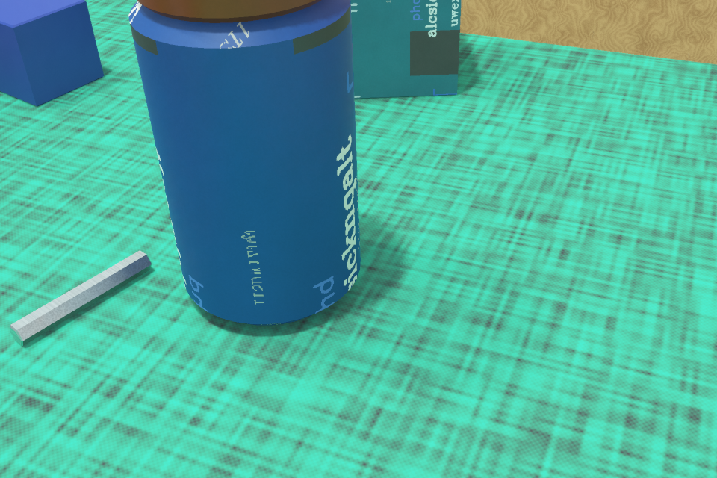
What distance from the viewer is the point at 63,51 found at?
412 millimetres

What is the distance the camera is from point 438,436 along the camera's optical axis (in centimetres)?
22.9

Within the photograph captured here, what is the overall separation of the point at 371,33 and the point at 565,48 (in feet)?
0.42

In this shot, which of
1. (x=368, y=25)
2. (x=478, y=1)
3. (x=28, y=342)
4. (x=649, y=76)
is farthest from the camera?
(x=478, y=1)

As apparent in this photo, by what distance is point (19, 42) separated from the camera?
0.39 m

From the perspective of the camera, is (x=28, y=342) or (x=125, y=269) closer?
(x=28, y=342)

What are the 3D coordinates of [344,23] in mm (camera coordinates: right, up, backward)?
(-4, 61, -223)

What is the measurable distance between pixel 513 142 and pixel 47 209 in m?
0.21

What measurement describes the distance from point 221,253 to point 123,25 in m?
0.31

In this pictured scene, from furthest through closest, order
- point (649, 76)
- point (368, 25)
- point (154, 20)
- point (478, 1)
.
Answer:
1. point (478, 1)
2. point (649, 76)
3. point (368, 25)
4. point (154, 20)

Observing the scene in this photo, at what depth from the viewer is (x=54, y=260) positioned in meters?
0.30

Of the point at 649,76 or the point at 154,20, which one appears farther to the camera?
the point at 649,76

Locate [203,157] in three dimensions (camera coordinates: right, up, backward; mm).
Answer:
(-44, 23, -226)

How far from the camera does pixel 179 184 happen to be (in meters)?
0.24

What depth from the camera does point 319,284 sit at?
25.9 cm

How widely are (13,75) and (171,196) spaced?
213 millimetres

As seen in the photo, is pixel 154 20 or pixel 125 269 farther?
pixel 125 269

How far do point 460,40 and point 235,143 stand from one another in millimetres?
275

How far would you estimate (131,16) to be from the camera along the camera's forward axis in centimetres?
22.3

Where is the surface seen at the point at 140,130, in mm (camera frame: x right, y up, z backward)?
(-106, 53, -386)

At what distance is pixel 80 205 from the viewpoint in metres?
0.33

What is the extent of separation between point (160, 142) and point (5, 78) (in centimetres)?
22.6

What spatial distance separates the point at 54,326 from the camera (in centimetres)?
27.2
